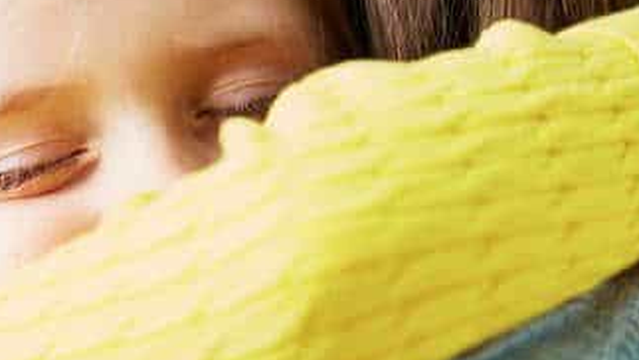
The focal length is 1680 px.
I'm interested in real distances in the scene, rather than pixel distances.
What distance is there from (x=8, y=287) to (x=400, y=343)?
190 millimetres

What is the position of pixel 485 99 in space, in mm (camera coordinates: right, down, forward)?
(69, -33, 695)

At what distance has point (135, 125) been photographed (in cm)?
93

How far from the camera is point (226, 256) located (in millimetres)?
664

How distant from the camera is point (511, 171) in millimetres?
681

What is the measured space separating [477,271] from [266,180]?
92mm

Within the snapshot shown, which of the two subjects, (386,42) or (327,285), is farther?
(386,42)

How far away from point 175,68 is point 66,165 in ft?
0.27

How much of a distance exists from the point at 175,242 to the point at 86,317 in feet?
0.17

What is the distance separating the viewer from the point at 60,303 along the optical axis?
716 millimetres

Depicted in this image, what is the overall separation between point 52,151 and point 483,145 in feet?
1.13

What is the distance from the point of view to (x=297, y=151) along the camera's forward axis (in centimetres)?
67

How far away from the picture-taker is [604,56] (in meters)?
0.73

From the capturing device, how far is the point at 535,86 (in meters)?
0.70

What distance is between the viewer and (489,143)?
0.68m

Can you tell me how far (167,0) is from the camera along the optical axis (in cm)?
93

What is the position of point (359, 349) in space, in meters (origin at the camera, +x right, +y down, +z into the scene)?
(0.02, 0.07, 0.66)

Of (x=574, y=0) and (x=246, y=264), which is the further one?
(x=574, y=0)

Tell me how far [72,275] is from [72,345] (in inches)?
1.2

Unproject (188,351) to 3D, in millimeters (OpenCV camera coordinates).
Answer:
(-51, 67, 669)
